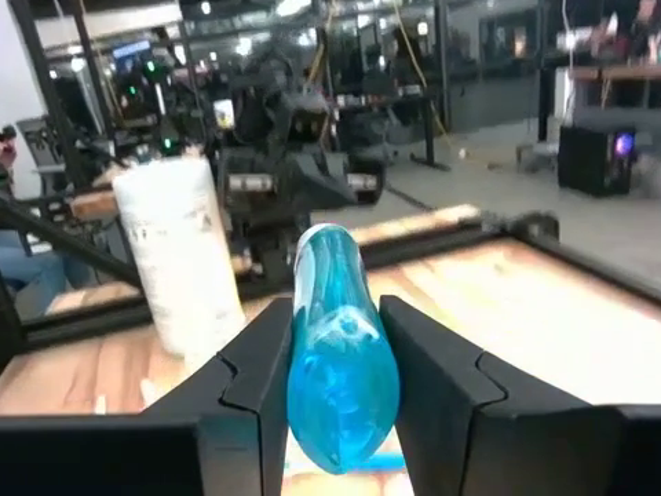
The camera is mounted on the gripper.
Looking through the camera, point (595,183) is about 323 centimeters away.
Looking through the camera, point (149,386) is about 46 centimeters away.
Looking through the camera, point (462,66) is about 475 centimeters away.
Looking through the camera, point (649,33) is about 327 centimeters away.
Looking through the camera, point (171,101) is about 204 centimeters away.
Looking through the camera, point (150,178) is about 44 centimeters away.
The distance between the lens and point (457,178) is 423 centimeters.
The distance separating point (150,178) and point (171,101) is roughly 180 centimeters.
